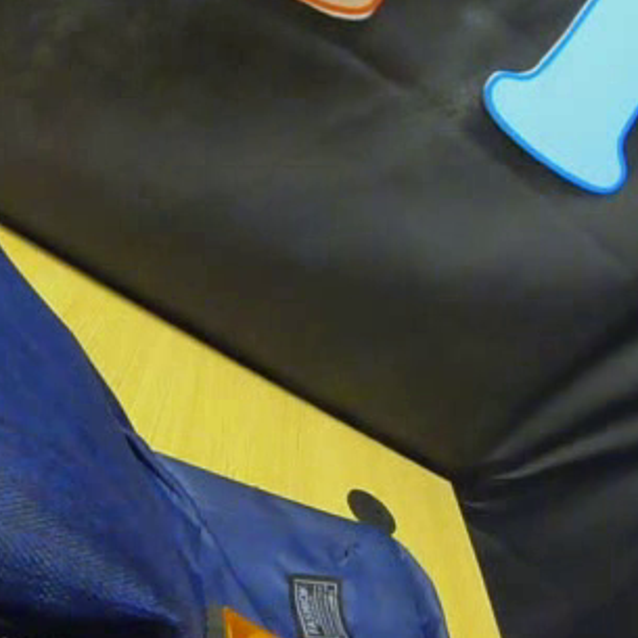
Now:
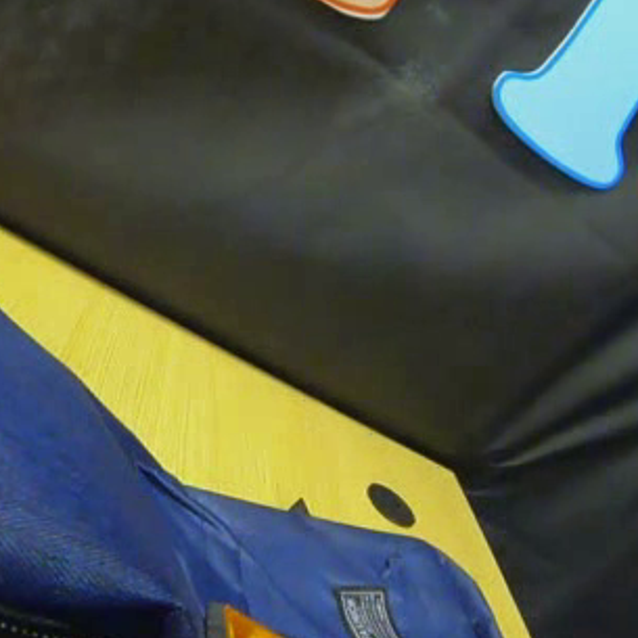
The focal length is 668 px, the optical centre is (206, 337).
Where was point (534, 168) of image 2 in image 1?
[531, 172]
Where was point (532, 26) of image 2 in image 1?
[526, 25]
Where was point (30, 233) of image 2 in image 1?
[24, 229]
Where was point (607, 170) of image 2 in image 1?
[609, 174]
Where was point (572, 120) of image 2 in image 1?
[570, 122]
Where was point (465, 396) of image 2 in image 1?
[463, 406]
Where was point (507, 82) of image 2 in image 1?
[499, 83]
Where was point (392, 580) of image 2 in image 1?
[347, 571]
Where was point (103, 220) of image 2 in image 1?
[94, 220]
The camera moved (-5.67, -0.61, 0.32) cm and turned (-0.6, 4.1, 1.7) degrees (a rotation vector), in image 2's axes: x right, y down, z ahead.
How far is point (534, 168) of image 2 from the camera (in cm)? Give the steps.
In image 1: (531, 172)
Lens distortion: too large to triangulate
Estimated depth ≈ 55.7 cm
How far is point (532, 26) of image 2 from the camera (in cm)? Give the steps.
In image 1: (526, 25)
Lens distortion: too large to triangulate
Estimated depth ≈ 48.4 cm
